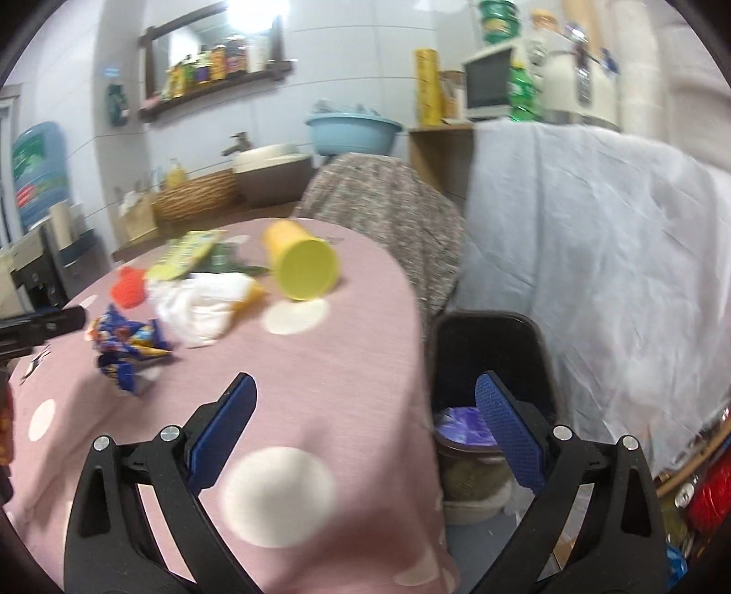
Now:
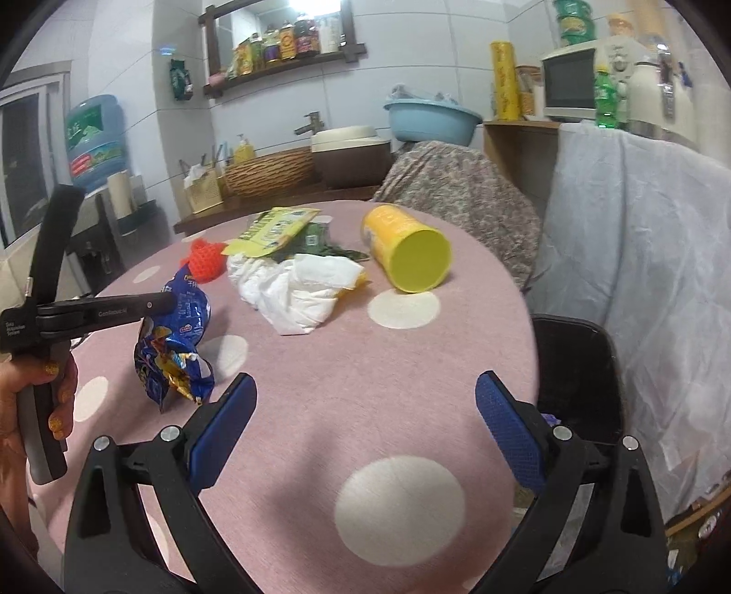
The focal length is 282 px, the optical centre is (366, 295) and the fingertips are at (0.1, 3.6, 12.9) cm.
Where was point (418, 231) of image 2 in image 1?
[302, 242]
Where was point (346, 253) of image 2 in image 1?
[247, 269]
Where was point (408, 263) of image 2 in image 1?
[295, 273]
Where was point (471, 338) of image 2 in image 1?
[352, 337]
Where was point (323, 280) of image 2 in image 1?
[216, 295]
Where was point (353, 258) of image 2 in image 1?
[252, 273]
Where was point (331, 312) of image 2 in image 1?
[229, 324]
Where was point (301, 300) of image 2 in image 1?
[200, 314]
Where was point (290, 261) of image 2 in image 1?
[191, 280]
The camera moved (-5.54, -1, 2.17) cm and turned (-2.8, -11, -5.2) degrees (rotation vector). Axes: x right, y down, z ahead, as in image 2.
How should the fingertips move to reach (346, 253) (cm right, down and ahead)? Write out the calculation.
In image 1: (247, 269)
Lens distortion: too large to triangulate
Depth by eye ≈ 34.4 cm
Right of the camera = (x - centre x) * depth / focal length = (346 - 366) * 34.4 / 282 = -2.4 cm
Down from the camera = (y - centre y) * depth / focal length = (253 - 295) * 34.4 / 282 = -5.1 cm
Offset = (right, down, depth) - fingertips = (-2.4, -5.1, 34.4) - (0.1, 3.6, 12.9) = (-2.5, -8.7, 21.5) cm
Between the fingers? no
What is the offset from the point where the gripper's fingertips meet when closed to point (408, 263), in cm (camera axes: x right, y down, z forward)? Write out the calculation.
In image 1: (295, 273)
Lens distortion: small
With the camera's turn undone = (295, 273) rotated by (2.8, 11, 5.2) degrees = (353, 256)
Disparity in x = 353 - 408 = -55 px
Pixels from centre = 353 - 366 = -13 px
Depth = (focal length * move right - pixels from centre * move ahead) / disparity = (282 * (-5.54) - (-13) * 2.17) / (-55) = (-1562.28 - (-28.21)) / (-55) = -1534.07 / (-55) = 27.9 cm
Right of the camera = (x - centre x) * depth / focal length = (408 - 366) * 27.9 / 282 = 4.2 cm
Down from the camera = (y - centre y) * depth / focal length = (263 - 295) * 27.9 / 282 = -3.2 cm
Offset = (right, down, depth) - fingertips = (4.2, -3.2, 27.9) - (0.1, 3.6, 12.9) = (4.1, -6.8, 15.0) cm
Between the fingers? no
